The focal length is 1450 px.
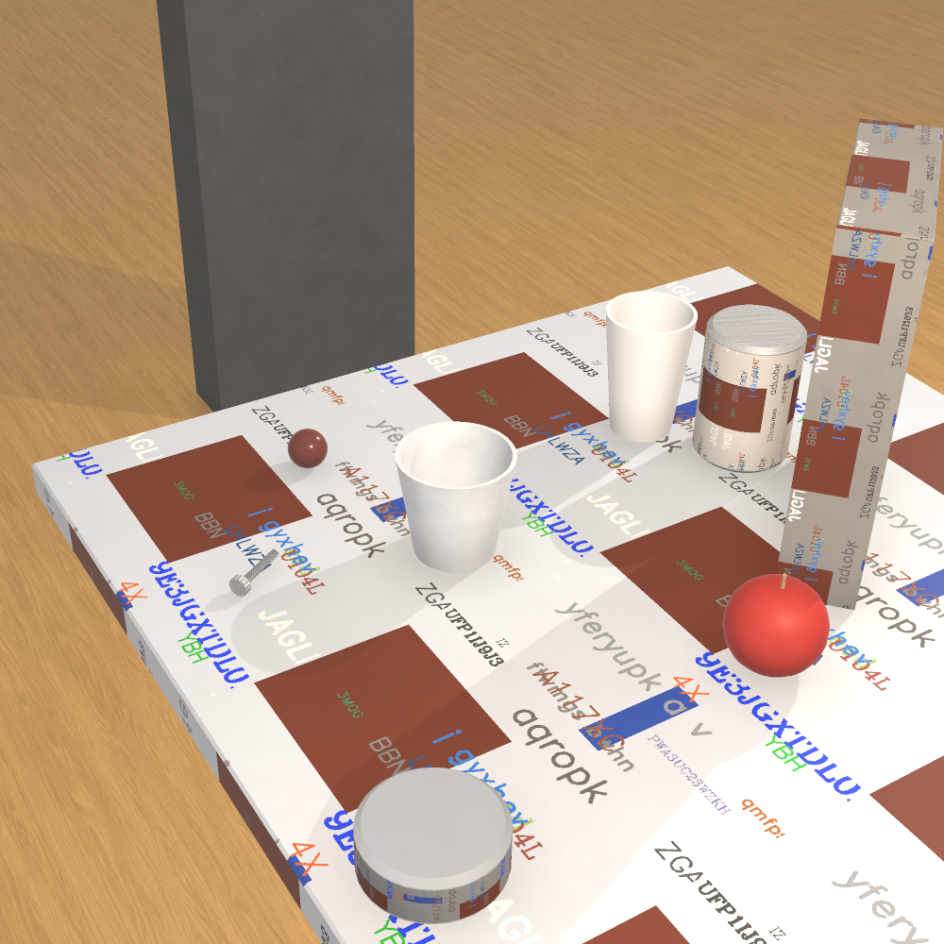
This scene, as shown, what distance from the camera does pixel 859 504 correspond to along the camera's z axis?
0.93m

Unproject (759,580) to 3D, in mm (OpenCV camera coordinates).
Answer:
(180, 68, 908)

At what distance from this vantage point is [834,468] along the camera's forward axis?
3.021 feet

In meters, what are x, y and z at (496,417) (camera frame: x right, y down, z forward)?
(0.019, -0.044, 1.169)

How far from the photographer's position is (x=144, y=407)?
261.5 cm

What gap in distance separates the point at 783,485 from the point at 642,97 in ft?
10.12

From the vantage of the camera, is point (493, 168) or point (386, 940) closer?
point (386, 940)

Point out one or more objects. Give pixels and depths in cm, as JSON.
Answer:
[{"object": "box", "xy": [861, 354], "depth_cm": 87.3}, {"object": "ball", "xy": [307, 448], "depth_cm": 108.4}]

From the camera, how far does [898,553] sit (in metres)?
1.03

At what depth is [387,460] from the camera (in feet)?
3.66

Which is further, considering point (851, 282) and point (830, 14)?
point (830, 14)

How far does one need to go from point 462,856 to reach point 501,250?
8.281 ft

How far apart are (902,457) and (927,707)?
0.29 metres

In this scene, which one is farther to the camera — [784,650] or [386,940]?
[784,650]

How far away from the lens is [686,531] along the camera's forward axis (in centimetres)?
104.6

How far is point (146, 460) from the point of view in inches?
43.66

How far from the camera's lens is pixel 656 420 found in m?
1.13

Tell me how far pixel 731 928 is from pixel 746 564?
0.32 metres
